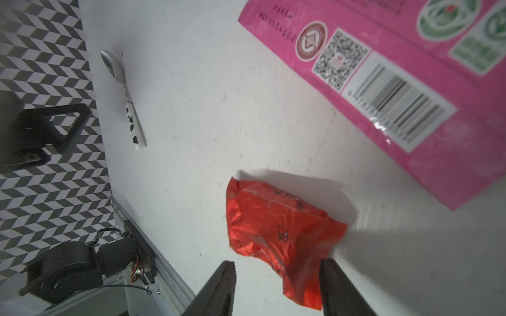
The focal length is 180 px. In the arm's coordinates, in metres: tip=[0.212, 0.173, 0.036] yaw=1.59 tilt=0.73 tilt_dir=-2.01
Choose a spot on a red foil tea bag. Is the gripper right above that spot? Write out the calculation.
Red foil tea bag: at (274, 224)
Spot straight below the gripper: (269, 261)
Error right in the image ~ -0.001 m
Error up in the image ~ 0.018 m
Image right, in the arm's axes = (cos(yaw), sin(yaw)) = (cos(1.59), sin(1.59)) = (-0.019, 1.000)
Image up, in the arm's axes = (-sin(yaw), cos(yaw)) = (-1.000, -0.019)
Move = error right * image right + error up * image up = -0.001 * (-0.019, 1.000) + 0.018 * (-1.000, -0.019) = (-0.018, -0.001) m
Goal = tip + move = (0.212, 0.173) + (-0.018, -0.001) = (0.194, 0.172) m
Length of the move = sqrt((-0.018)**2 + (-0.001)**2) = 0.018 m
Lined up (within 0.02 m)? 0.018 < 0.02, so yes
